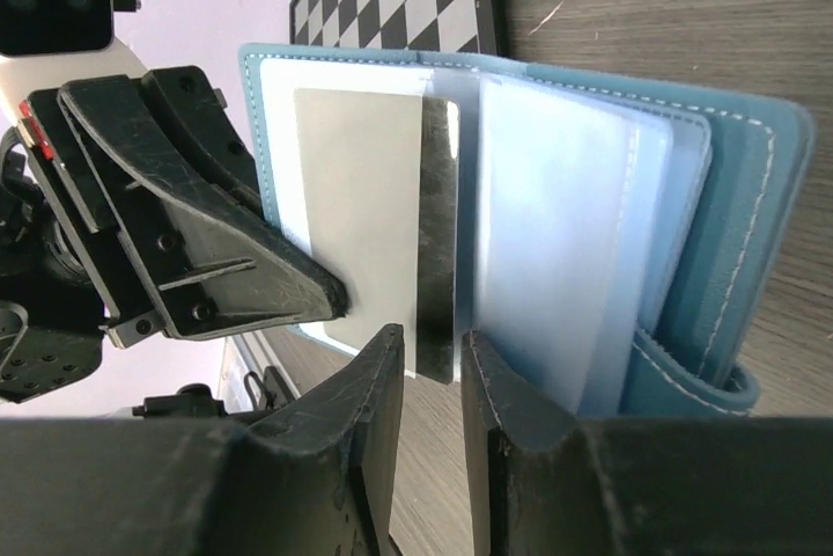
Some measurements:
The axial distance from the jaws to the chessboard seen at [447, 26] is 24.8 centimeters.
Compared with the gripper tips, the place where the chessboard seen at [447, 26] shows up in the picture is higher.
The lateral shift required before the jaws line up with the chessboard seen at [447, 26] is 0.6 centimeters to the right.
